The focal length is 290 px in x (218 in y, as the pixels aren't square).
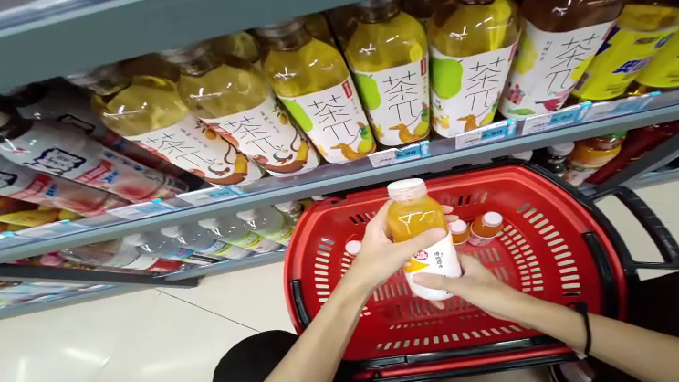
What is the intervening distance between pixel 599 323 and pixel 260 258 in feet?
2.33

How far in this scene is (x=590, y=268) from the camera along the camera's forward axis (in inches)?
14.60

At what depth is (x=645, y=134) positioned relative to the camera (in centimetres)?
44.2

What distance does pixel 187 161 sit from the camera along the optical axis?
345mm

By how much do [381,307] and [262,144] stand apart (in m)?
0.60

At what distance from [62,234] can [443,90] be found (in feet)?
1.90

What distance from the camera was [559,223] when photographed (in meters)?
0.43

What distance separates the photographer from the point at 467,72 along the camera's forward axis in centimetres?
25.6

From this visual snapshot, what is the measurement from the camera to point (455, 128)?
1.109 feet

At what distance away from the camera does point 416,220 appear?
11.67 inches

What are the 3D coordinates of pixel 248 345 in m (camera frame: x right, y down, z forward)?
(-0.112, 0.262, 0.380)

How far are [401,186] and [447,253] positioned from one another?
10.9 cm

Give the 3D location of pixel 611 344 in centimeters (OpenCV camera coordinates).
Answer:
(24.8, 18.6, 22.2)

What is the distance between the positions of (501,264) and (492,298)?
1.556ft

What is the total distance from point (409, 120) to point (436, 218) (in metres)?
0.15

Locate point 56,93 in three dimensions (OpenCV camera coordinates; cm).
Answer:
(-28.7, -13.2, 35.7)

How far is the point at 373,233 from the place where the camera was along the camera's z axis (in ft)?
1.03

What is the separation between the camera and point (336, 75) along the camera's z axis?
0.27 metres

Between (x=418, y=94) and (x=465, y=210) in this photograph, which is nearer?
(x=418, y=94)

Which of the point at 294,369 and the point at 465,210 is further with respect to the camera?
the point at 465,210
